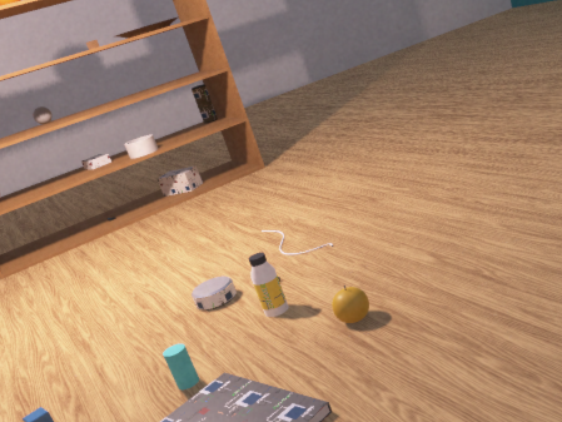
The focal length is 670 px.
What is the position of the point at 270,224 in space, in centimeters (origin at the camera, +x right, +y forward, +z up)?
(-2.5, 174.7, -3.6)

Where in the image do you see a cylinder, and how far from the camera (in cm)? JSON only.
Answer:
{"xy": [180, 366], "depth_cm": 106.7}

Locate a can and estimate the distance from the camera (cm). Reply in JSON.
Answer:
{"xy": [214, 293], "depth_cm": 133.4}

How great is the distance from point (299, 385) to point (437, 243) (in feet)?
1.498

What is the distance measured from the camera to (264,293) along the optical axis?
120.6 centimetres

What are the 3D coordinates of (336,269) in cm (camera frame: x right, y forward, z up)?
(10.9, 132.6, -11.7)

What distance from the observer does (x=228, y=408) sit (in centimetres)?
94.7

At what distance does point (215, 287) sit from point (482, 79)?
69.60 inches

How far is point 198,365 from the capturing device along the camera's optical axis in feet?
3.747

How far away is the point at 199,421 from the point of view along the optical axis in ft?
3.093

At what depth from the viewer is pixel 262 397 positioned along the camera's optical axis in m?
0.943

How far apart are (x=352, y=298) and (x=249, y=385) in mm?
211

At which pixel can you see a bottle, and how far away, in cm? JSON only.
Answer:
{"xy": [267, 286], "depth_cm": 120.1}

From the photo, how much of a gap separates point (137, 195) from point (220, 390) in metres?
1.726

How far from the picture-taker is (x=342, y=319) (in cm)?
107.7

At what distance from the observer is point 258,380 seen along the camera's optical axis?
102.6 centimetres

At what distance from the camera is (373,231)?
145.9 centimetres
